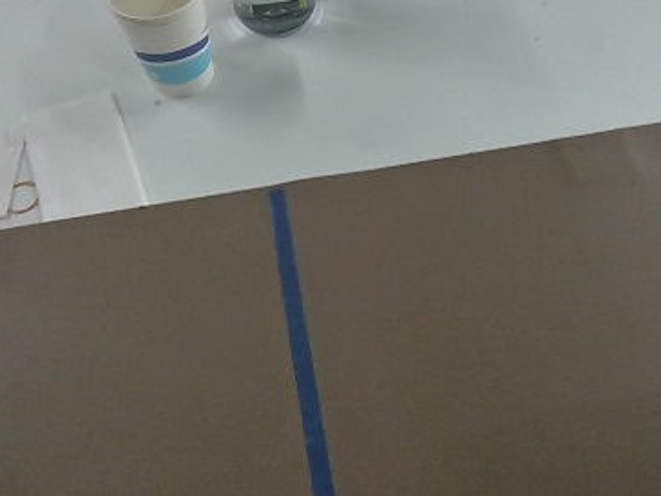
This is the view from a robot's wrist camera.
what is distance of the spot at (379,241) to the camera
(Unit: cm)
48.9 cm.
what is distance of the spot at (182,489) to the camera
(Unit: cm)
41.9 cm.
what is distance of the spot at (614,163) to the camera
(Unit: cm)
51.1 cm.
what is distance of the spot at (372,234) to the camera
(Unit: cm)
49.3 cm.
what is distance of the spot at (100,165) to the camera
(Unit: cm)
58.6 cm.
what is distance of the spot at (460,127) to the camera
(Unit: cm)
59.3 cm.
